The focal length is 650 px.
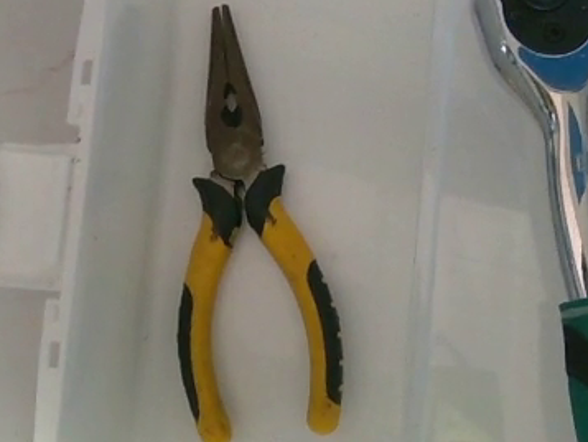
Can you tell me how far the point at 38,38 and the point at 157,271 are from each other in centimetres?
10.8

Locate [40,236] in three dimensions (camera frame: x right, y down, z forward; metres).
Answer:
(-0.081, 0.005, 0.202)

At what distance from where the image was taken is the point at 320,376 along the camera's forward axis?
22.4 centimetres

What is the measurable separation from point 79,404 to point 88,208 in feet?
0.190

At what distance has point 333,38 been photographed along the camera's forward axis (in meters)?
0.251

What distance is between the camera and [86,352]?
188 millimetres

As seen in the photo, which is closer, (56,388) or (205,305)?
(56,388)

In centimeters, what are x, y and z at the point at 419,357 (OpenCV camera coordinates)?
(4.5, 4.9, 23.2)

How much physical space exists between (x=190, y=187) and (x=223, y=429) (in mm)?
90

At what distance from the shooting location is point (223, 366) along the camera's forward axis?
0.235 metres

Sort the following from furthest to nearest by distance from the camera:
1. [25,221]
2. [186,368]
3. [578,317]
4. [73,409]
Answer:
1. [186,368]
2. [25,221]
3. [73,409]
4. [578,317]

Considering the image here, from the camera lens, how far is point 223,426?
0.739 ft

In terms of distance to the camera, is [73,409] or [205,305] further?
[205,305]

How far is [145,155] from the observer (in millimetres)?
244

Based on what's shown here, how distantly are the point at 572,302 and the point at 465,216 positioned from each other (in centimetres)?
8.6

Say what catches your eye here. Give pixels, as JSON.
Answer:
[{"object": "clear plastic box", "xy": [73, 363]}]

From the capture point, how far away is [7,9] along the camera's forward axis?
264 millimetres

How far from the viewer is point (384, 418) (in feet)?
0.754
